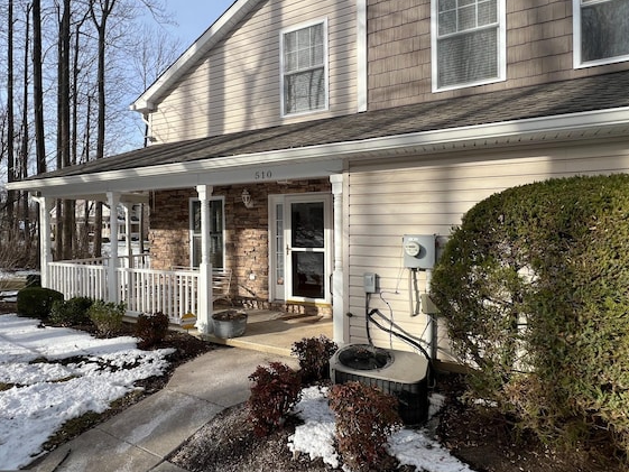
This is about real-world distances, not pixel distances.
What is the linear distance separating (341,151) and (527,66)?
2659 millimetres

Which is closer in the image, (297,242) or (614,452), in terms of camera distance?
(614,452)

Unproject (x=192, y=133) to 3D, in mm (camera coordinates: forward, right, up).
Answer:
(8136, -2506, 2092)

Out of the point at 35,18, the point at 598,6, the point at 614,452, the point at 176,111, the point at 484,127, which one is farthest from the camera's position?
the point at 35,18

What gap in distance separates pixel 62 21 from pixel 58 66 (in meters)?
1.90

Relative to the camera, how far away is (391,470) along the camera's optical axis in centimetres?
276

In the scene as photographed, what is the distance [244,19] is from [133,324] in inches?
229

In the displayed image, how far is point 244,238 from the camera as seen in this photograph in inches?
302

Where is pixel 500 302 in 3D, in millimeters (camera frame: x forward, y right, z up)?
(3063, 1396, -495)

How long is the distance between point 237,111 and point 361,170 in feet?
11.8

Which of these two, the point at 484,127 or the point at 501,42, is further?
the point at 501,42

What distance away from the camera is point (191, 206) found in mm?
8360

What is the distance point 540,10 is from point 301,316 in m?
5.49

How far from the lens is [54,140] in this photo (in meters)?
19.8

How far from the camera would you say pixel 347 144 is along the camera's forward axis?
14.8 ft

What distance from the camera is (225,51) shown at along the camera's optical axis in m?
7.67

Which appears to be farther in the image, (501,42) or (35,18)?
(35,18)

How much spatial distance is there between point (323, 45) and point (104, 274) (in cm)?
551

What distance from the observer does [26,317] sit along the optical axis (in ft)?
23.8

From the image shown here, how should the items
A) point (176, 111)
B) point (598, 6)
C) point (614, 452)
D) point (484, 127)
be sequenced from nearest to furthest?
point (614, 452) → point (484, 127) → point (598, 6) → point (176, 111)

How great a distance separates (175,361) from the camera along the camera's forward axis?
16.5ft

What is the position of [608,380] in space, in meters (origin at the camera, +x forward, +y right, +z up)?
(2.66, 1.90, -0.93)

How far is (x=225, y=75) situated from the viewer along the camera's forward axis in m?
7.68
